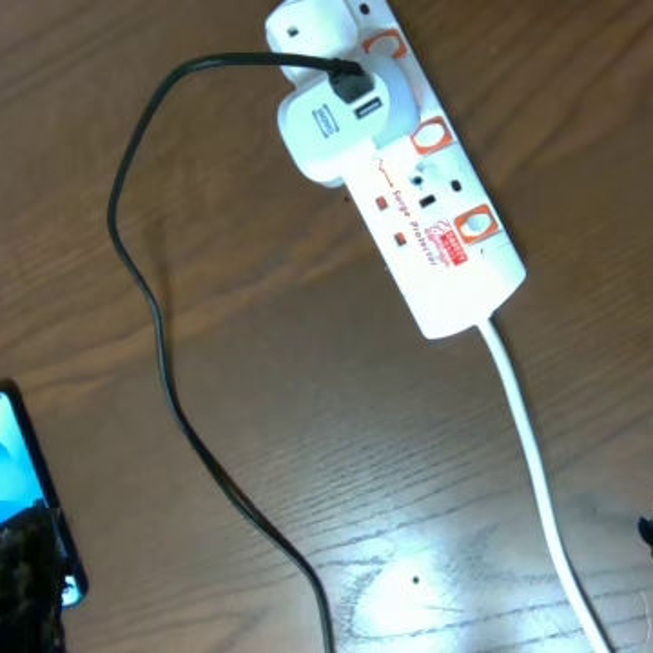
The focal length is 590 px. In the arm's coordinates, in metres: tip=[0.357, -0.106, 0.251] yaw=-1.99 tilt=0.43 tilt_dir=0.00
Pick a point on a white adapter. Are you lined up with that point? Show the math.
White adapter: at (374, 142)
Going straight down, the gripper lands at: (418, 367)
Offset right in the picture ~ -0.019 m
Offset up in the picture ~ 0.116 m
Picture right, in the arm's axes = (cos(yaw), sin(yaw)) = (cos(-1.99), sin(-1.99)) = (-0.407, -0.913)
Picture up, in the arm's axes = (-sin(yaw), cos(yaw)) = (0.913, -0.407)
Move = offset right * picture right + offset up * picture up = -0.019 * (-0.407, -0.913) + 0.116 * (0.913, -0.407) = (0.114, -0.030) m
Target = tip + move = (0.357, -0.106) + (0.114, -0.030) = (0.471, -0.136) m
Distance to move = sqrt(0.114**2 + (-0.030)**2) = 0.118 m
Lined up (within 0.02 m)? 0.118 >= 0.02, so no
